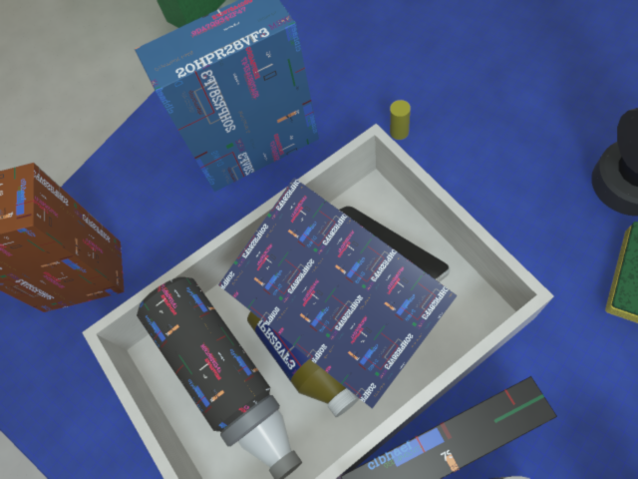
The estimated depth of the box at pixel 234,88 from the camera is 56 cm.
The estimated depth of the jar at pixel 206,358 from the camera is 48 cm.
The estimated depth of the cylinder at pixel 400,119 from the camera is 65 cm.
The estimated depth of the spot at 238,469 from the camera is 55 cm.
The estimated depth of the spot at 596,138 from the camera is 66 cm.
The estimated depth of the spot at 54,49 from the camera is 212 cm.
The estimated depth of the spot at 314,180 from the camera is 60 cm.
